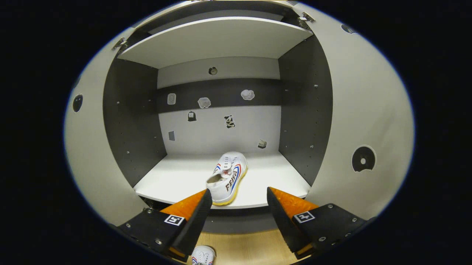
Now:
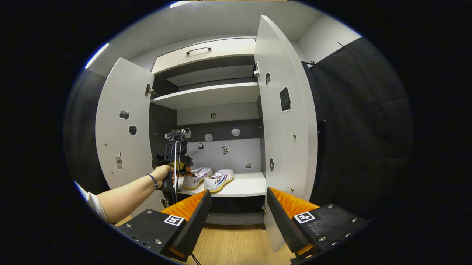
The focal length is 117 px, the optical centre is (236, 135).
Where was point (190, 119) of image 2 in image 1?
[177, 78]
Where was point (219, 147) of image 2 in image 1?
[221, 118]
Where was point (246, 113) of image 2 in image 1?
[264, 69]
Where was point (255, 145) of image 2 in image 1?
[274, 115]
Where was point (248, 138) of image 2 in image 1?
[265, 105]
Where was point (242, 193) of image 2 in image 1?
hidden
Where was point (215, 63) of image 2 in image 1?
out of view
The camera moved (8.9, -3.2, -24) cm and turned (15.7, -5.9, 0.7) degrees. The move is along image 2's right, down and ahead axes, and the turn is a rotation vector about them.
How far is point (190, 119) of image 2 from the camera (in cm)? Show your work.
Same point in image 1: (177, 78)
Lens distortion: too large to triangulate
Depth ≈ 67.8 cm
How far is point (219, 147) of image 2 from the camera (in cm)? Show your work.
Same point in image 1: (221, 118)
Lens distortion: small
With the camera's turn undone = (221, 118) rotated by (-15.7, 5.9, -0.7) degrees = (233, 150)
Disparity in x = 233 - 219 = 14 px
Pixels from centre = 233 - 236 = -3 px
Depth = (focal length · move right - pixels from centre · move ahead) / disparity = (117 · 8.9 - (-3) · (-24)) / 14 = (1041.3 - 72) / 14 = 969.3 / 14 = 69.2 cm
